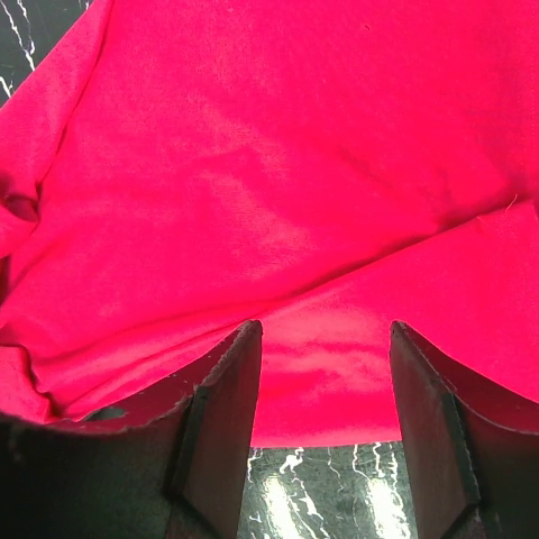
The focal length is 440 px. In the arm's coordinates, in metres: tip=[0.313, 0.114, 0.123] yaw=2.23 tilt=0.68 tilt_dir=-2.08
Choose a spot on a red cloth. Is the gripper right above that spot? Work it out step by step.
Red cloth: pixel (329, 171)
Spot straight below the gripper: (381, 264)
Error right in the image ~ -0.030 m
Error up in the image ~ 0.051 m
Image right, in the arm's axes = (cos(yaw), sin(yaw)) = (cos(2.23), sin(2.23)) = (-0.612, 0.790)
Image up, in the arm's axes = (-sin(yaw), cos(yaw)) = (-0.790, -0.612)
Move = error right * image right + error up * image up = -0.030 * (-0.612, 0.790) + 0.051 * (-0.790, -0.612) = (-0.022, -0.055) m
Target = tip + move = (0.313, 0.114) + (-0.022, -0.055) = (0.291, 0.059) m
Distance to move = sqrt((-0.022)**2 + (-0.055)**2) = 0.059 m
Lined up (within 0.02 m)? 0.059 >= 0.02, so no
